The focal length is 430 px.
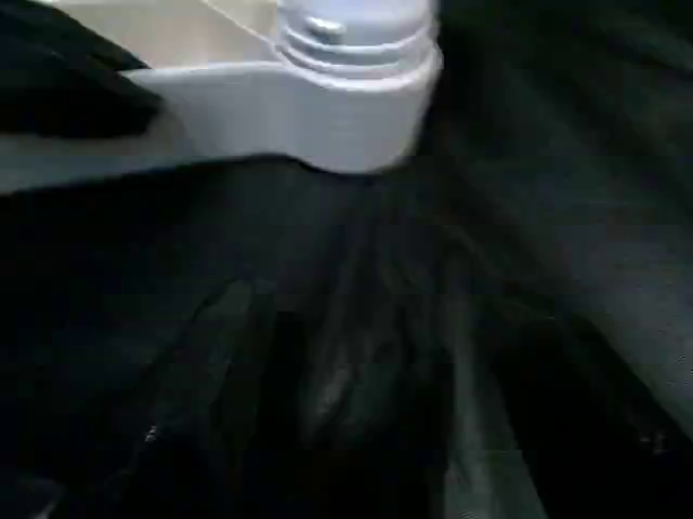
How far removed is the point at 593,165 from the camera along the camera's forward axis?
0.196m

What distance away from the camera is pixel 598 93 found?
0.755 feet

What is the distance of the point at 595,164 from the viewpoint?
0.196m

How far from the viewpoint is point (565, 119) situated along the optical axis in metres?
0.215

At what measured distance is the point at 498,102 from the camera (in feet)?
0.725

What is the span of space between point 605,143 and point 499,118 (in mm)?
52

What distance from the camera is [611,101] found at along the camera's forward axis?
0.744ft

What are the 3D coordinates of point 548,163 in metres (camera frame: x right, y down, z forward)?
(0.093, -0.046, 0.195)

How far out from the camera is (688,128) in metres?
0.216

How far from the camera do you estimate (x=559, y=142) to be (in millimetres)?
204

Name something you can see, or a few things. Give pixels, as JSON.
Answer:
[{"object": "socket", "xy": [336, 97]}]

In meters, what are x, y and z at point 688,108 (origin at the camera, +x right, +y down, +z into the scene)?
(0.184, -0.083, 0.226)
